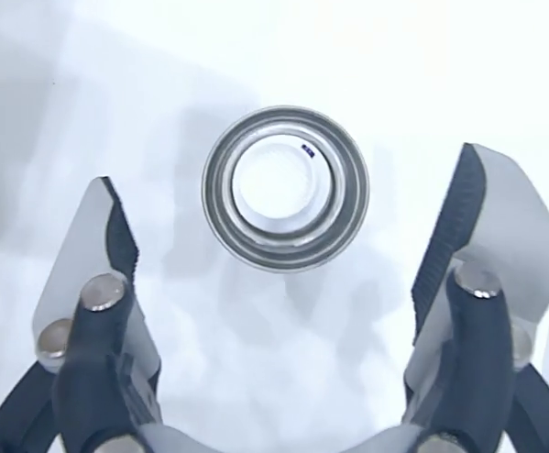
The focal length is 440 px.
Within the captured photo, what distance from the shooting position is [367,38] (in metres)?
0.207

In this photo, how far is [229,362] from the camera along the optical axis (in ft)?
0.716

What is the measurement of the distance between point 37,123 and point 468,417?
0.227 meters

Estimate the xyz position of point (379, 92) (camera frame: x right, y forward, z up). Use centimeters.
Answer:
(4.9, 20.8, 6.2)

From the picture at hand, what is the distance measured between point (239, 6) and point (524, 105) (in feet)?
0.493

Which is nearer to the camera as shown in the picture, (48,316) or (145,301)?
(48,316)

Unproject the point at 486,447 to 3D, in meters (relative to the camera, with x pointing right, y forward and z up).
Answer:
(0.031, 0.071, -0.033)

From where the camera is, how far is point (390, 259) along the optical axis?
0.691 feet

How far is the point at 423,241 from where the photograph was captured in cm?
20.9

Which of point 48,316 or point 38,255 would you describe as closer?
point 48,316

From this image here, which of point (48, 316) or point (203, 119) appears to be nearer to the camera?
point (48, 316)

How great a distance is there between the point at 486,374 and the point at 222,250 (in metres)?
0.155

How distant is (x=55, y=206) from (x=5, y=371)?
79 millimetres

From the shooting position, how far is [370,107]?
20.9 cm

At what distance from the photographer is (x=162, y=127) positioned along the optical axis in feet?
0.712

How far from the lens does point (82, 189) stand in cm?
22.1

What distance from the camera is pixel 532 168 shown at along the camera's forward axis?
0.668 feet

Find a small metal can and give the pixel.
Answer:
(287, 192)
